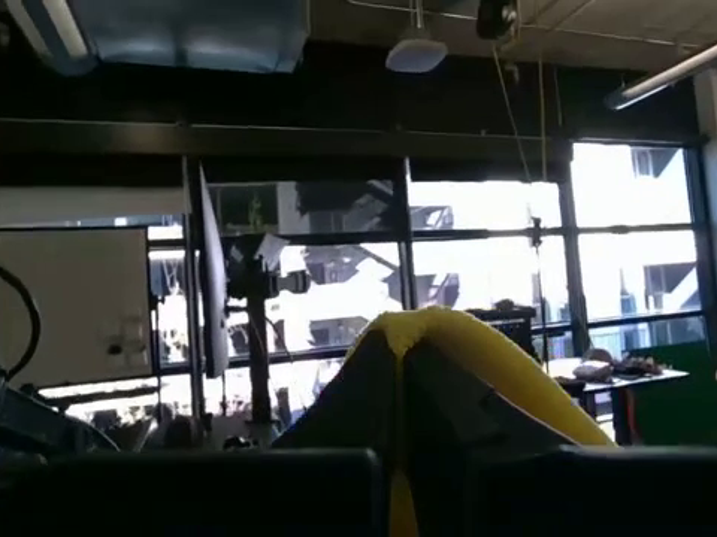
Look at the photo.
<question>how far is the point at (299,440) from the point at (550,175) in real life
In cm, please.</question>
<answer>around 405.6 centimetres</answer>
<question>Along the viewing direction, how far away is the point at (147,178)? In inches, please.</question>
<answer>around 111.9 inches</answer>
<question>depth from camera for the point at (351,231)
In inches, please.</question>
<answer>around 128.1 inches</answer>
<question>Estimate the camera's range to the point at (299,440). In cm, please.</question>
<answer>around 6.0 centimetres</answer>
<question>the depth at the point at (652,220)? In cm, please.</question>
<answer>around 408.1 centimetres</answer>
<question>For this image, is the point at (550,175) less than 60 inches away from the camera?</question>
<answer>no</answer>
